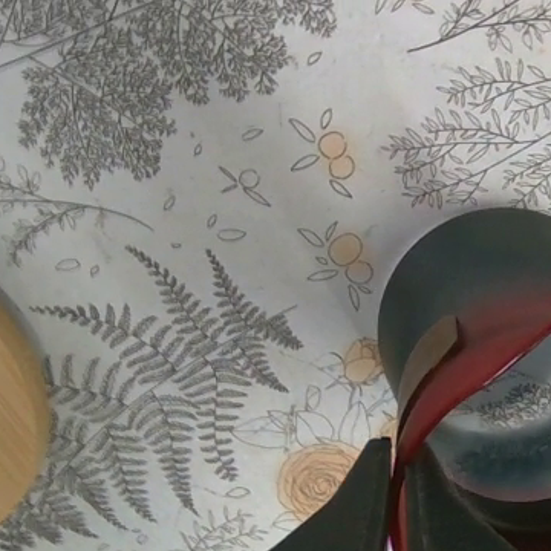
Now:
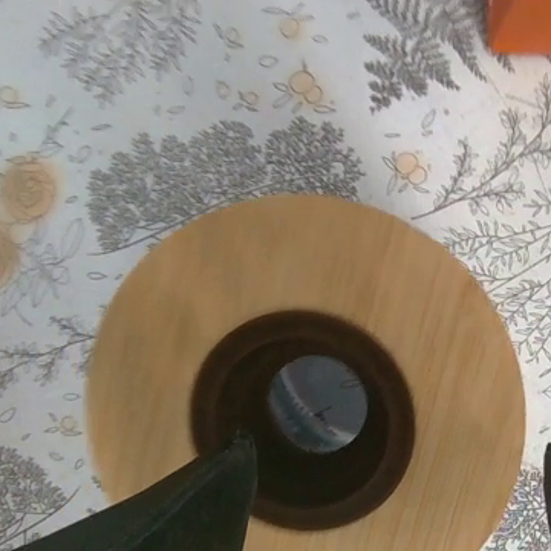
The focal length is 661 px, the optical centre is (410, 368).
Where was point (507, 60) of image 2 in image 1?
out of view
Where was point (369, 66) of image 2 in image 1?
out of view
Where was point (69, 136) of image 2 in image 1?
out of view
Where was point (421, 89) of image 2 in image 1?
out of view
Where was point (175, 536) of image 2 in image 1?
on the gripper
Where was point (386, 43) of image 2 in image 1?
out of view
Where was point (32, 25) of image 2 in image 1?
out of view
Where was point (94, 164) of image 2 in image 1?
out of view
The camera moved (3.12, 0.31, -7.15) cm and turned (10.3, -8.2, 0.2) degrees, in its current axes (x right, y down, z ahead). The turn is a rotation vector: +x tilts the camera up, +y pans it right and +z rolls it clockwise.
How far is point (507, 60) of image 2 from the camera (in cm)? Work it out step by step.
Match in image 1: out of view, so can't triangulate
Depth ≈ 29.3 cm
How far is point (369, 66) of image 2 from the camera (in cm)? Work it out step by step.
Match in image 1: out of view, so can't triangulate
Depth ≈ 29.6 cm
